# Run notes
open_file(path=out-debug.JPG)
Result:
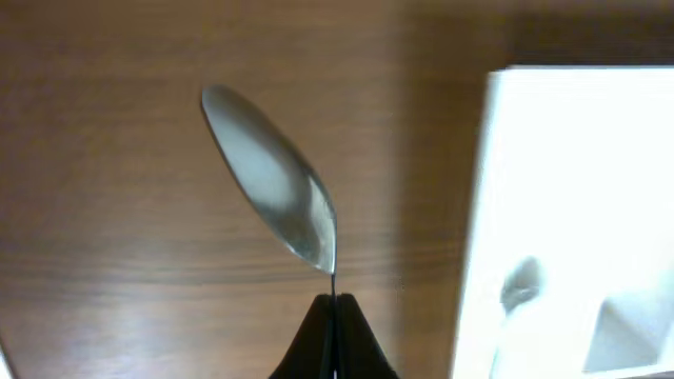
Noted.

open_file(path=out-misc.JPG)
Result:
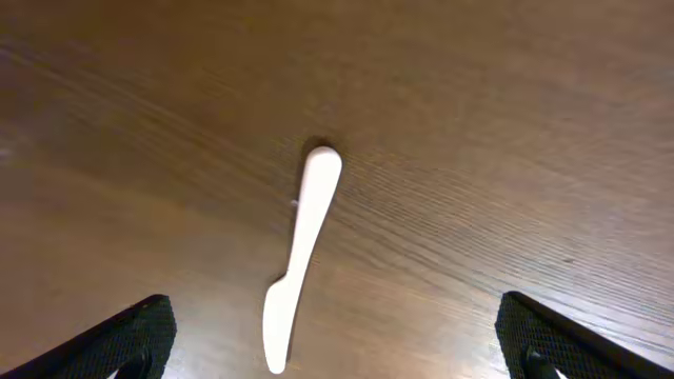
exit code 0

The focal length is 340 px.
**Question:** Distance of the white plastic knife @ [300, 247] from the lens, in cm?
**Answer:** 24.0

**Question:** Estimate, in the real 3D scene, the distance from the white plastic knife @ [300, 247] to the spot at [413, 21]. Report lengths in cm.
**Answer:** 16.1

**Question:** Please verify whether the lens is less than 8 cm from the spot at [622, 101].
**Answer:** no

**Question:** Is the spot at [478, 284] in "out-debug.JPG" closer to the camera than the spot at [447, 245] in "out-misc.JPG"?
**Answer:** no

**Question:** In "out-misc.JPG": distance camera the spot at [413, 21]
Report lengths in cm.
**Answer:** 19.9

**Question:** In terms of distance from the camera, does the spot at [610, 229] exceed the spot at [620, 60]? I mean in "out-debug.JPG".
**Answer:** yes

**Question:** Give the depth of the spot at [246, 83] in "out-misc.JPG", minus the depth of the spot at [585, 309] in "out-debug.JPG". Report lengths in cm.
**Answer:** -7.4

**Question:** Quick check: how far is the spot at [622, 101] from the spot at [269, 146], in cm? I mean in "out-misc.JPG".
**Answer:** 21.5

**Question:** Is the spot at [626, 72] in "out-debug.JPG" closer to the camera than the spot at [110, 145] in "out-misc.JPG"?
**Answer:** yes

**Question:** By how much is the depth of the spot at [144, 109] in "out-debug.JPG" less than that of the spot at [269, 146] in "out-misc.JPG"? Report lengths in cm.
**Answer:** 3.2

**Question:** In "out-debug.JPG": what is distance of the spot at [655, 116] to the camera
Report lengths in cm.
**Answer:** 23.5

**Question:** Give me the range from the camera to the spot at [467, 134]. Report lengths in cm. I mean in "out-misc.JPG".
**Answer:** 21.1

